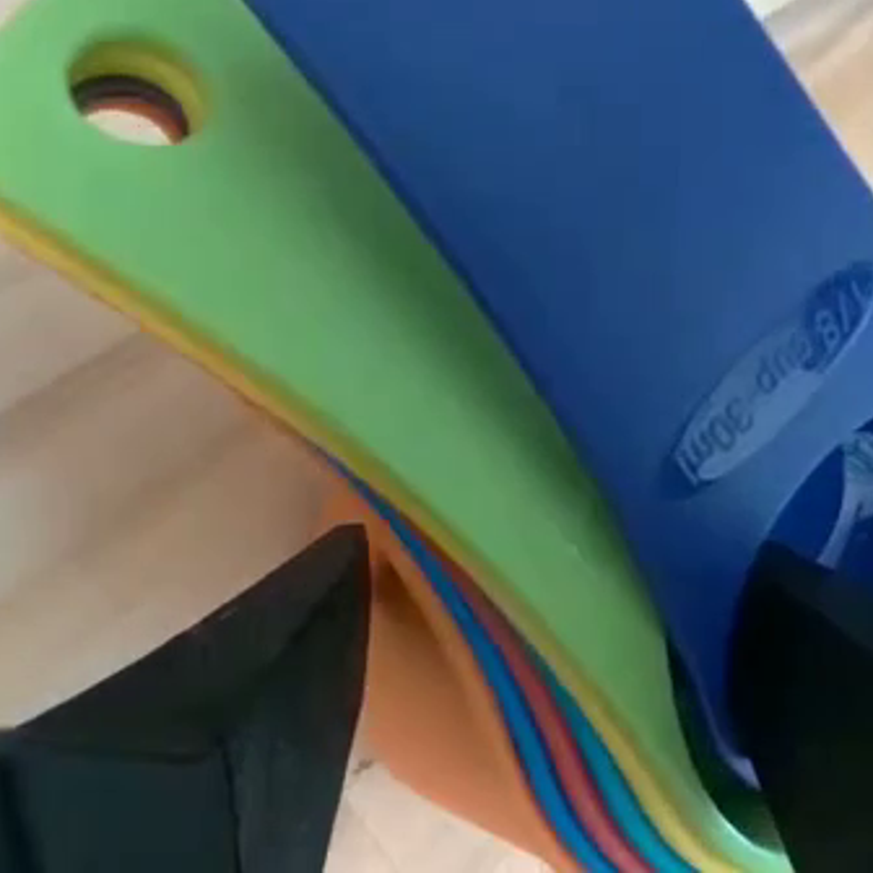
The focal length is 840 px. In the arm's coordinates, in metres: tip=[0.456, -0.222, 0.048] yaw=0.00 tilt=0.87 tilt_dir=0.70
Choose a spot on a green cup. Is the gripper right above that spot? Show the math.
Green cup: pixel (203, 185)
Spot straight below the gripper: (344, 545)
Error right in the image ≈ -0.056 m
Error up in the image ≈ 0.028 m
Image right, in the arm's axes = (cos(yaw), sin(yaw)) = (cos(0.00), sin(0.00)) = (1.000, 0.000)
Image up, in the arm's axes = (-sin(yaw), cos(yaw)) = (0.000, 1.000)
Move = error right × image right + error up × image up = -0.056 × (1.000, 0.000) + 0.028 × (0.000, 1.000) = (-0.056, 0.028) m
New position = tip + move = (0.456, -0.222) + (-0.056, 0.028) = (0.400, -0.194) m
Length of the move = √((-0.056)² + 0.028²) = 0.063 m
Lined up (within 0.02 m)? 0.063 ≥ 0.02, so no
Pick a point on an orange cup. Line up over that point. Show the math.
Orange cup: pixel (474, 715)
Spot straight below the gripper: (344, 545)
Error right in the image ≈ -0.012 m (measured in the arm's xy plane; from this camera angle, the point appears right of the landing spot)
Error up in the image ≈ -0.019 m
Image right, in the arm's axes = (cos(yaw), sin(yaw)) = (cos(0.00), sin(0.00)) = (1.000, 0.000)
Image up, in the arm's axes = (-sin(yaw), cos(yaw)) = (0.000, 1.000)
Move = error right × image right + error up × image up = -0.012 × (1.000, 0.000) + (-0.019) × (0.000, 1.000) = (-0.012, -0.019) m
New position = tip + move = (0.456, -0.222) + (-0.012, -0.019) = (0.444, -0.241) m
Length of the move = √((-0.012)² + (-0.019)²) = 0.022 m
Lined up before the move (within 0.02 m)? 0.022 ≥ 0.02, so no
